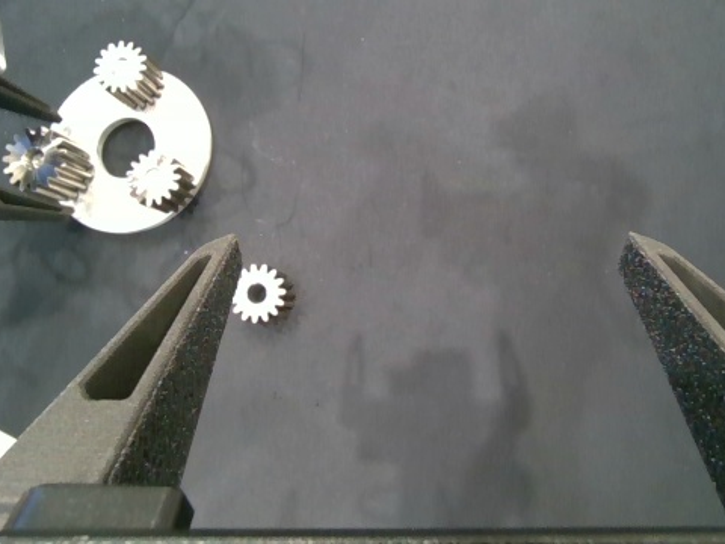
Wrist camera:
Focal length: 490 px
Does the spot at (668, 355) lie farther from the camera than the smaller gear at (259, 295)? no
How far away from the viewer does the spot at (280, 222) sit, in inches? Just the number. 15.1
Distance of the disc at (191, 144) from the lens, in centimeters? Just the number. 39.5
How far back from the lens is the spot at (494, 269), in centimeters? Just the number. 35.4
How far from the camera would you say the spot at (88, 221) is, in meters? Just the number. 0.398
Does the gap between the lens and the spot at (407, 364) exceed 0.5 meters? no
